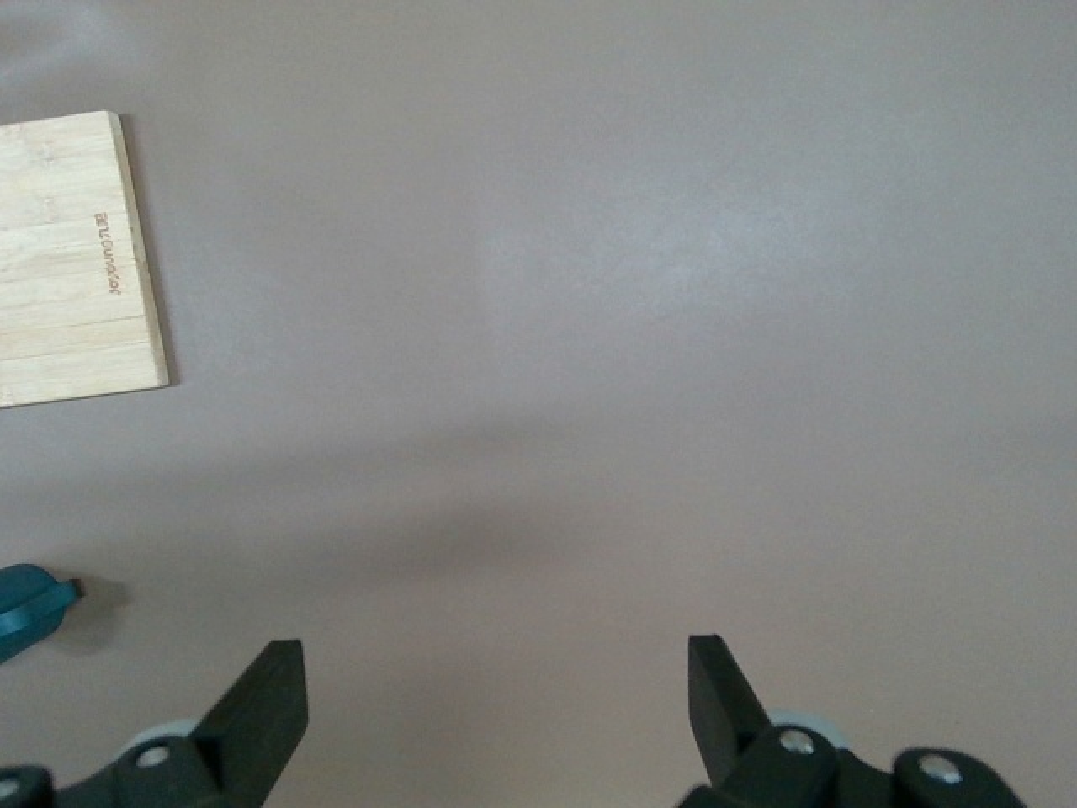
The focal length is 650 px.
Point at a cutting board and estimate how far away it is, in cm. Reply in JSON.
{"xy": [79, 332], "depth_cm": 56.8}
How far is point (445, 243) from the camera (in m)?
0.559
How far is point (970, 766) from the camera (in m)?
0.094
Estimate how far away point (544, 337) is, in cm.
56.4
